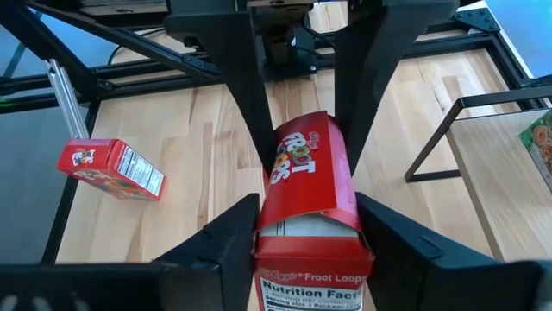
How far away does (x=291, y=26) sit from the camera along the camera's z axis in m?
0.43

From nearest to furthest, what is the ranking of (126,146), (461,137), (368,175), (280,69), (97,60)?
1. (461,137)
2. (126,146)
3. (368,175)
4. (280,69)
5. (97,60)

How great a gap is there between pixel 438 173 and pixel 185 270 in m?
0.43

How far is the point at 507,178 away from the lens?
24.1 cm

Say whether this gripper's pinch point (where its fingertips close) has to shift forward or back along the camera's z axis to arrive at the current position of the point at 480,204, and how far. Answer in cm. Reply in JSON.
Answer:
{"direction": "forward", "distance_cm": 12.7}

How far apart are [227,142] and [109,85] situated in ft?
0.89

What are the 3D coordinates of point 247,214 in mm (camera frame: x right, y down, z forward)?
(-10, 18, 86)

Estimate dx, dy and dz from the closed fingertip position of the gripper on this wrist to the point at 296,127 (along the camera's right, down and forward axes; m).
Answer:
(-0.004, -0.031, 0.014)

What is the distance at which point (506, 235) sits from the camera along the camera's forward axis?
0.22m

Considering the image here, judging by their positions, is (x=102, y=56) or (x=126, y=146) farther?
(x=102, y=56)

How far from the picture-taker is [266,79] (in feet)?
1.64

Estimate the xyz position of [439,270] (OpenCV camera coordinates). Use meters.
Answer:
(0.030, 0.022, 0.053)

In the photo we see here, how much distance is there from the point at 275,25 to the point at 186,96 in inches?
8.49

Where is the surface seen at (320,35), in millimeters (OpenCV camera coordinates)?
(71, -219, 512)

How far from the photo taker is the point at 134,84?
0.54m

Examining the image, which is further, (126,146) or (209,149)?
(209,149)

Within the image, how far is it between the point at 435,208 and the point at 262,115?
35.4cm

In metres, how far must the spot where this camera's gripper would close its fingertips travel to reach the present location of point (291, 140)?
0.03

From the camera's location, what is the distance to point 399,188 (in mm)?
397

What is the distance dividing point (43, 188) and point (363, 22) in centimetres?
61.9

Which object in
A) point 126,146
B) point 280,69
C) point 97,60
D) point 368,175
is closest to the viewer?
point 126,146

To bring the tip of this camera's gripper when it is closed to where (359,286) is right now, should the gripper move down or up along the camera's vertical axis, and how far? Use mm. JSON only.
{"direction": "down", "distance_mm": 22}

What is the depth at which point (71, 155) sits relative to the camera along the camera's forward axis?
0.34 m

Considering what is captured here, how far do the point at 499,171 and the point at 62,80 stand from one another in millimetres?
617

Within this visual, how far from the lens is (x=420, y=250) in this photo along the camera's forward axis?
62 mm

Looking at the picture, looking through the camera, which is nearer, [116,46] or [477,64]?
[477,64]

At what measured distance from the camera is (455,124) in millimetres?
271
